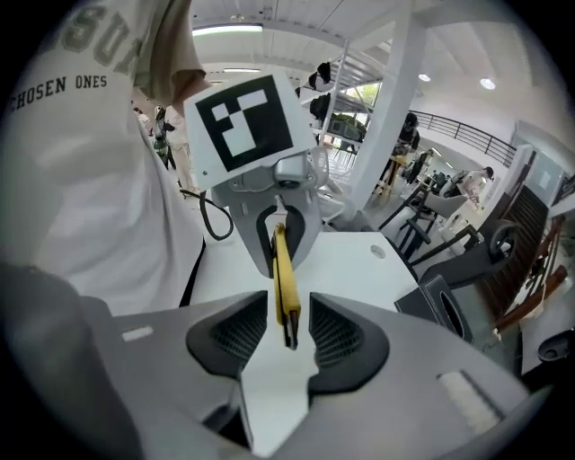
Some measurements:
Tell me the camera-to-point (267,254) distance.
0.152 metres
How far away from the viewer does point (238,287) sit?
0.242 metres
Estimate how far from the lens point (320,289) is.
0.272 metres
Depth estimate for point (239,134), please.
0.089 metres
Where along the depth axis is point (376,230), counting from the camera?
1.363 metres
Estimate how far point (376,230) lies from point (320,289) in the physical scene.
1.412 metres
